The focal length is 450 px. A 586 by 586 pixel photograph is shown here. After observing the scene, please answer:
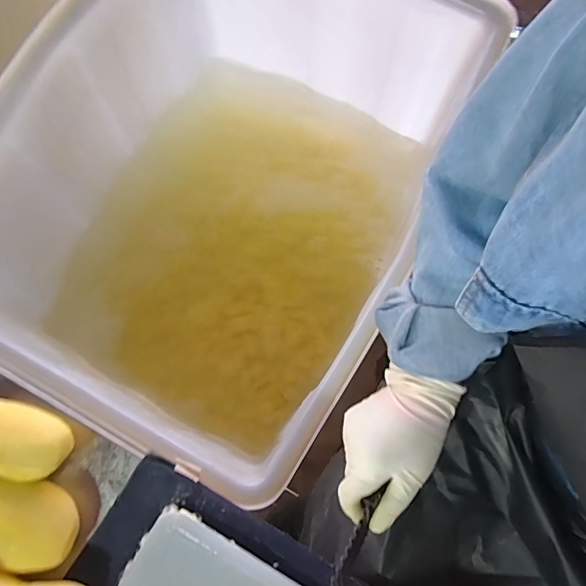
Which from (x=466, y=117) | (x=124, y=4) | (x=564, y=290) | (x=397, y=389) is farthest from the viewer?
(x=124, y=4)

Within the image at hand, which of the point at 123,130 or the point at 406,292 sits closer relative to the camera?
the point at 406,292

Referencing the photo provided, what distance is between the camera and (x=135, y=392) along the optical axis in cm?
88.4

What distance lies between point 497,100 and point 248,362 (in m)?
0.766

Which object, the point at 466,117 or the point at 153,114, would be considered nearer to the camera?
the point at 466,117

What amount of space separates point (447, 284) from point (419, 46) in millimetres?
690

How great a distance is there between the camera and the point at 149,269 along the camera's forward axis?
1014 mm

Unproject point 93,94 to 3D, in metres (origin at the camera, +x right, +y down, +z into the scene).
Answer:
(-0.380, -0.367, 0.909)

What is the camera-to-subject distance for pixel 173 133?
1.069m

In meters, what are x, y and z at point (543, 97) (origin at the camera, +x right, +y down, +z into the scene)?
(0.112, -0.085, 0.218)

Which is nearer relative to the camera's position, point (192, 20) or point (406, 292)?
point (406, 292)

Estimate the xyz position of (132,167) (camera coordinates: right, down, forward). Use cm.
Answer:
(-35.8, -27.0, 104.4)

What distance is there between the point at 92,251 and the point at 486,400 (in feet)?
2.921

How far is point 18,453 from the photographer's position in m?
0.358

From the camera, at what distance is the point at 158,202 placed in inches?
40.76

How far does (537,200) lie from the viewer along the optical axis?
0.201 m

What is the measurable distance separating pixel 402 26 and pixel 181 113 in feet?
1.623

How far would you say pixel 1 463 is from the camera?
35.8 centimetres

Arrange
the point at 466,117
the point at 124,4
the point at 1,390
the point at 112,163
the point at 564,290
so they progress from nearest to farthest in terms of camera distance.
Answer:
the point at 564,290 < the point at 466,117 < the point at 1,390 < the point at 124,4 < the point at 112,163

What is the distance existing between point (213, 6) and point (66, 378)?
826mm

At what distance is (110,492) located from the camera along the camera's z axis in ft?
1.297

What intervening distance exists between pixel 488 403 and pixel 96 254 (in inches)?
34.79

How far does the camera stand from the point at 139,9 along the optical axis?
93.2 centimetres
